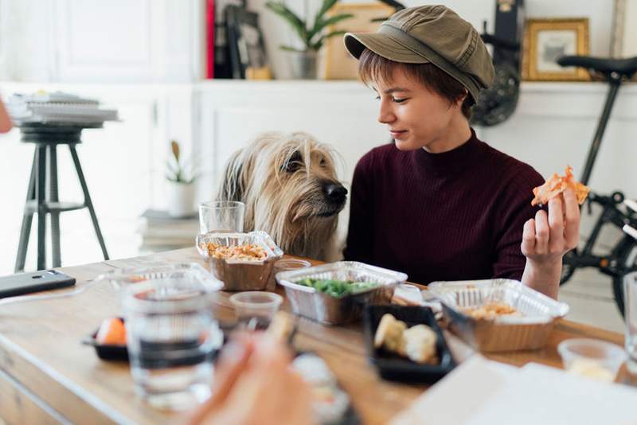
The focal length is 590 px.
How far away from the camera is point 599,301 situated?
3.08m

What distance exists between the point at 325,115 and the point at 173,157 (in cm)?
116

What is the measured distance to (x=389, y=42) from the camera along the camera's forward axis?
60.9 inches

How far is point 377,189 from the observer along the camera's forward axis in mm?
2004

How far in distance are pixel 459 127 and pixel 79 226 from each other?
3.67 metres

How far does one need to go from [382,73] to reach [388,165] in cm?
44

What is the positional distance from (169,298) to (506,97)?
245cm

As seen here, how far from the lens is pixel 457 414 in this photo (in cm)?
75

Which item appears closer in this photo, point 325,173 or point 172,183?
point 325,173

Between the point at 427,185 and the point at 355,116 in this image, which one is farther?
the point at 355,116

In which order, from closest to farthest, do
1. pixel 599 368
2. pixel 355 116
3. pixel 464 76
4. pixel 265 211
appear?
pixel 599 368
pixel 464 76
pixel 265 211
pixel 355 116

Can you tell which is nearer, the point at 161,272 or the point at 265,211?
the point at 161,272

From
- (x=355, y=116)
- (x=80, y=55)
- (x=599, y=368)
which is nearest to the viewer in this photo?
(x=599, y=368)

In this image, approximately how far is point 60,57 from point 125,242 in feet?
4.73

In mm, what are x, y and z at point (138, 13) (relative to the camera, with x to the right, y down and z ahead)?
(-1259, -1393, 4105)

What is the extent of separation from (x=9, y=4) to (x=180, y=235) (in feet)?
8.25

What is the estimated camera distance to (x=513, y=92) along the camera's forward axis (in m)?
2.95

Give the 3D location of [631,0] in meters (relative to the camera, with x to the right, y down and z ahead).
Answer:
(1.54, -1.05, 2.88)

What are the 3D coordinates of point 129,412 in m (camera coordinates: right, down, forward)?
(-0.25, 0.26, 0.77)

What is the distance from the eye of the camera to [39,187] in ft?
9.22

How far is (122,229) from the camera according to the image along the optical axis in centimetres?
441

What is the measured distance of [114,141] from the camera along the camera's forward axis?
14.2ft

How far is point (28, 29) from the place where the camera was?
440 cm
